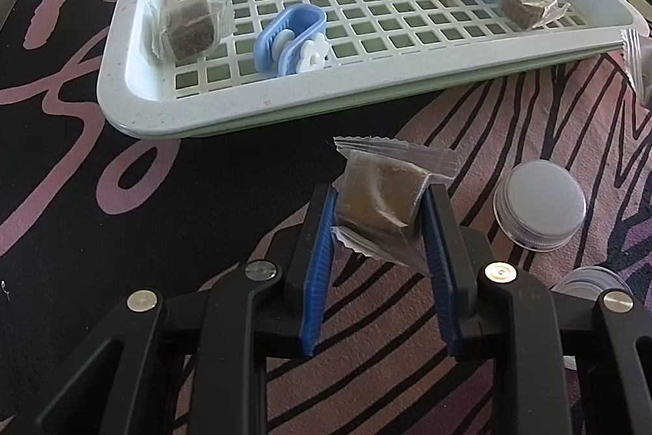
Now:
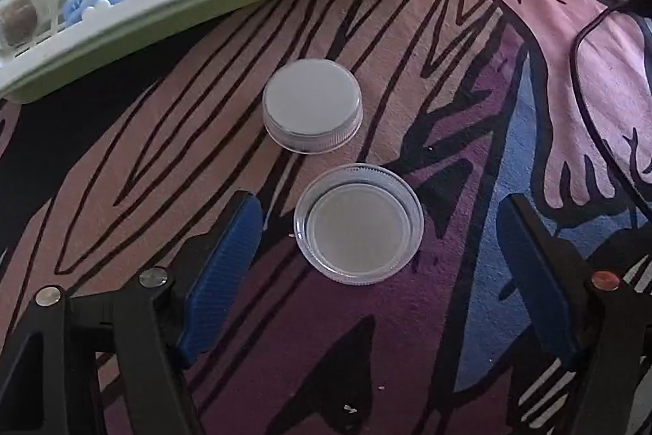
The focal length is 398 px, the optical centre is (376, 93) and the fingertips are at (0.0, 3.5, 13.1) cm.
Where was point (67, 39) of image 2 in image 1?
[291, 90]
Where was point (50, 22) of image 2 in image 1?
[227, 44]
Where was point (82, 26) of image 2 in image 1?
[312, 81]
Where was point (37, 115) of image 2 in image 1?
[200, 155]
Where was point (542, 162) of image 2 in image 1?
out of view
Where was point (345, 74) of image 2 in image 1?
[572, 181]
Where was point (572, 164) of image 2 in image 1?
out of view
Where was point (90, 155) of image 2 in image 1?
[293, 220]
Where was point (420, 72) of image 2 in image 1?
[613, 182]
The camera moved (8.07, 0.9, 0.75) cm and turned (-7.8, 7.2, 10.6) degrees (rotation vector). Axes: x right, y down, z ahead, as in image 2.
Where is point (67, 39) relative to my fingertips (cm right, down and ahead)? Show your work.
In image 1: (291, 90)
Lens distortion: too large to triangulate
Estimated depth ≈ 12.5 cm
Right of the camera ≈ -12.6 cm
Down from the camera ≈ -2.2 cm
Offset = (right, down, depth) - fingertips = (-12.6, -2.2, 12.5) - (0.0, 3.5, 13.1) = (-12.6, -5.7, -0.6) cm
Between the fingers? no
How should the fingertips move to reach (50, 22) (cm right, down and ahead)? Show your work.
In image 1: (227, 44)
Lens distortion: too large to triangulate
Estimated depth ≈ 16.6 cm
Right of the camera ≈ -18.4 cm
Down from the camera ≈ -4.0 cm
Offset = (right, down, depth) - fingertips = (-18.4, -4.0, 16.6) - (0.0, 3.5, 13.1) = (-18.4, -7.5, 3.5) cm
Between the fingers? no
